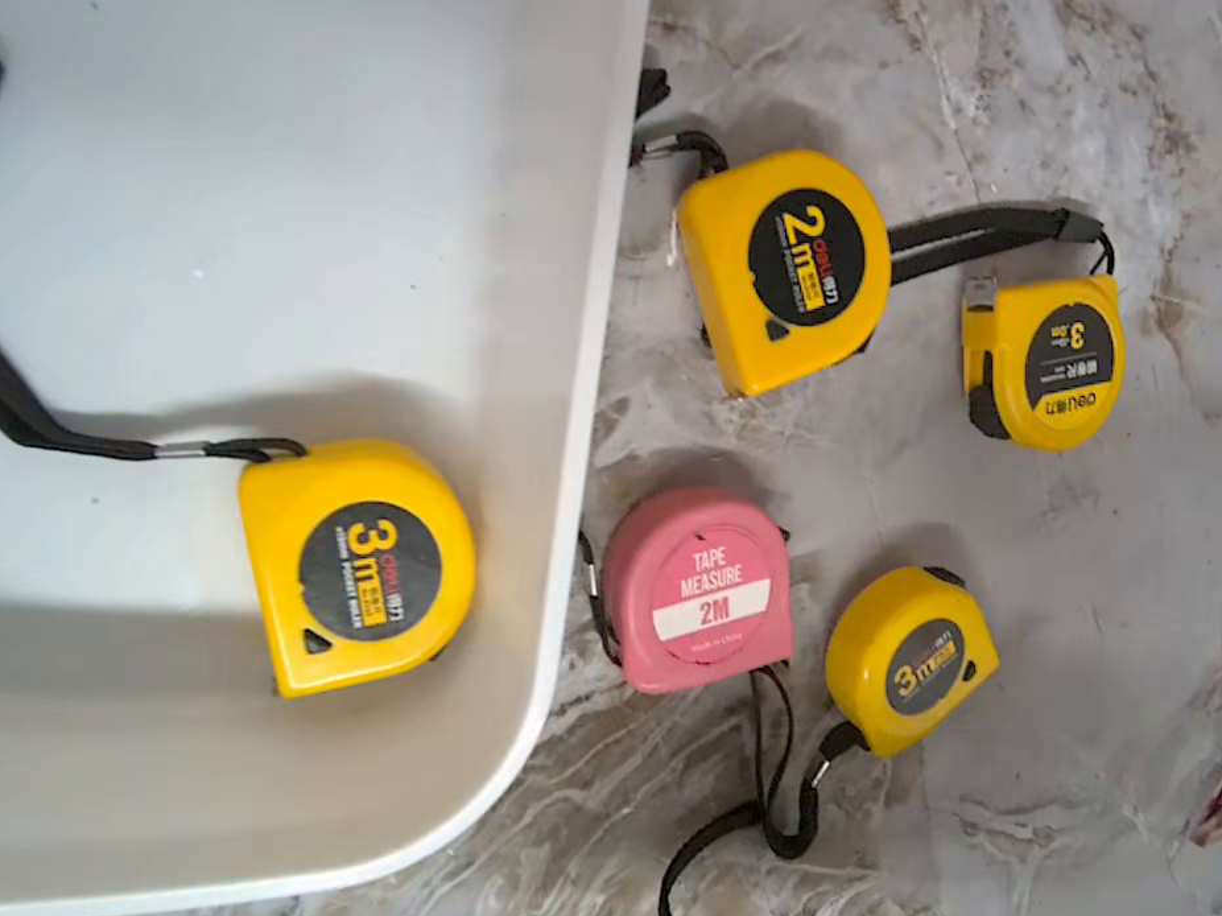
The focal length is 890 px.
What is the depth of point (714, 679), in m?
0.283
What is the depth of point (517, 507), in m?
0.219
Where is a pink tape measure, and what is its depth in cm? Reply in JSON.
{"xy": [697, 560], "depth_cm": 26.9}
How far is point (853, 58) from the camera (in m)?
0.268
